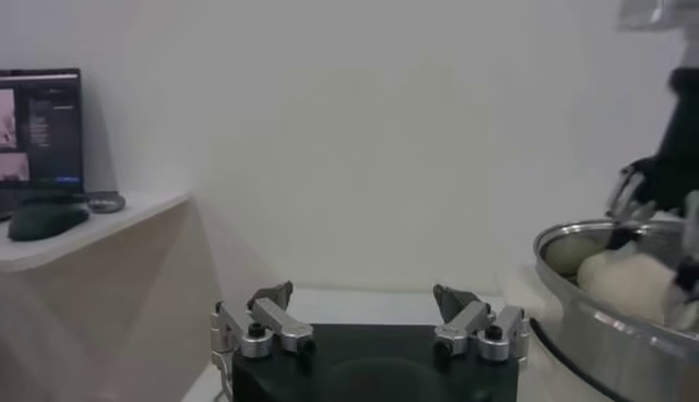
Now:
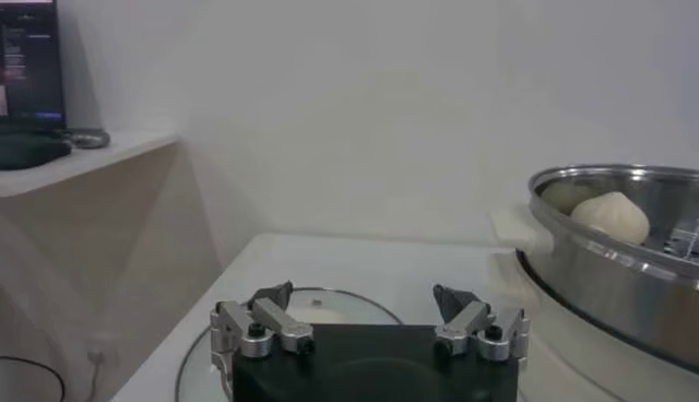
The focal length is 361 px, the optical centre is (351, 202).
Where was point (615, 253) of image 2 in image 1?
[622, 325]
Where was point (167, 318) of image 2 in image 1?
[176, 375]
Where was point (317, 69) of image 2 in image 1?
[322, 128]
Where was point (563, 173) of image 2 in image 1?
[565, 230]
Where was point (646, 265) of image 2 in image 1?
[654, 339]
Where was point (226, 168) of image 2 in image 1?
[236, 224]
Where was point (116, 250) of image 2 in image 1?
[126, 307]
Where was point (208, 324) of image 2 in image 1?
[219, 390]
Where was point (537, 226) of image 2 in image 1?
[544, 291]
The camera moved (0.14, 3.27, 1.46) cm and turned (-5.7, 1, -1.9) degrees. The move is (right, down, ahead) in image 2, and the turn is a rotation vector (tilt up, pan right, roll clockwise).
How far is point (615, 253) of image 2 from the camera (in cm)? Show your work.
Match in image 1: (622, 325)
Lens distortion: small
With the camera's turn undone = (622, 325) rotated by (5.7, -1, 1.9) degrees = (601, 293)
Disparity in y = 293 − 253 = 40 px
Pixels from centre = 293 − 202 = 91 px
Depth = (focal length × move down − pixels from centre × move ahead) ÷ disparity = (361 × 3.27 − 91 × 1.46) ÷ 40 = (1180.47 − 132.86) ÷ 40 = 1047.61 ÷ 40 = 26.2 cm
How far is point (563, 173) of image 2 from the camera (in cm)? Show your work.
Match in image 1: (565, 230)
Lens distortion: small
With the camera's turn undone = (565, 230) rotated by (5.7, -1, 1.9) degrees = (555, 201)
Disparity in y = 201 − 173 = 28 px
Pixels from centre = 201 − 202 = -1 px
Depth = (focal length × move down − pixels from centre × move ahead) ÷ disparity = (361 × 3.27 − (-1) × 1.46) ÷ 28 = (1180.47 − (-1.46)) ÷ 28 = 1181.93 ÷ 28 = 42.2 cm
